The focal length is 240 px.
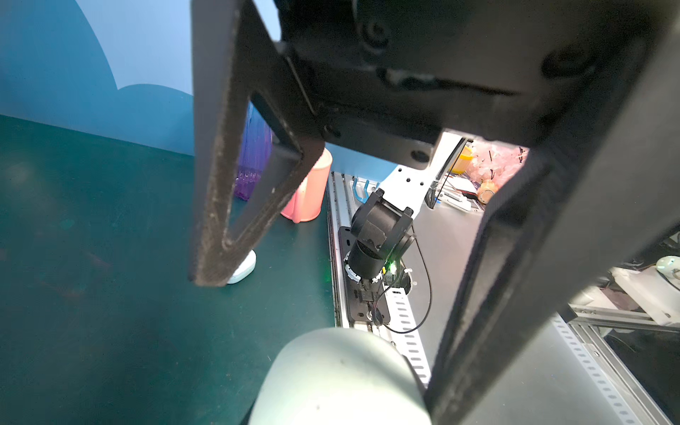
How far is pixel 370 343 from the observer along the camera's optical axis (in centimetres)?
8.5

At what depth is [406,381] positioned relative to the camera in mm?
76

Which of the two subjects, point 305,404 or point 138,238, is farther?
point 138,238

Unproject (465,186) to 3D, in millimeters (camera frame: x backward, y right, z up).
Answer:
(-821, 455, 160)

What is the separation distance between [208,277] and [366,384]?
57mm

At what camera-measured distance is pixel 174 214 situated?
0.410 meters

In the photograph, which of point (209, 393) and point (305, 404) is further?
point (209, 393)

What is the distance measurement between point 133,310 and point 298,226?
0.274 meters

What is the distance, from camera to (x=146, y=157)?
48.8 centimetres

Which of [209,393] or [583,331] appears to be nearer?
[209,393]

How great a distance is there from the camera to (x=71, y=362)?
24.7cm

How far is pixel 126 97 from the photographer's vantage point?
491 mm

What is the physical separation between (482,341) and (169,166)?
59.4 centimetres

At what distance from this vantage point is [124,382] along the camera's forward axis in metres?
0.249

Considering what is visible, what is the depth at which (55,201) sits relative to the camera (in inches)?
14.34

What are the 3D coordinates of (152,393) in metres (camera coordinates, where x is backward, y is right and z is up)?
(-0.249, -0.191, -0.153)

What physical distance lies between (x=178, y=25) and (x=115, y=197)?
0.307 m
